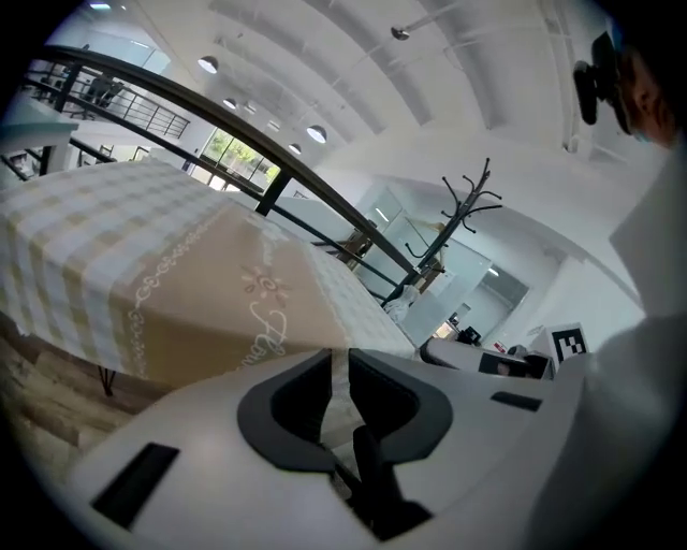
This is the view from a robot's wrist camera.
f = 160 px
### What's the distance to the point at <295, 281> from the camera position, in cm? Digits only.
35

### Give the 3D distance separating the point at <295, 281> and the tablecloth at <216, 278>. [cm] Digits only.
17

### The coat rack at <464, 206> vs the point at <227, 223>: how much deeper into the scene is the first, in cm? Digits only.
37

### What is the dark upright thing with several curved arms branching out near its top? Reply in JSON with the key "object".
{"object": "coat rack"}

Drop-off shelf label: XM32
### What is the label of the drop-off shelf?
The drop-off shelf is labelled XM32.

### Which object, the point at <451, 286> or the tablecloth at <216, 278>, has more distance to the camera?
point at <451, 286>

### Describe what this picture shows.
A wide-angle view from a gripper with dark jaws shows a covered table beside a metal railing in a bright white room with a curved ceiling.

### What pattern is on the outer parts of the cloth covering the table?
It has a checked pattern of pale and beige squares.

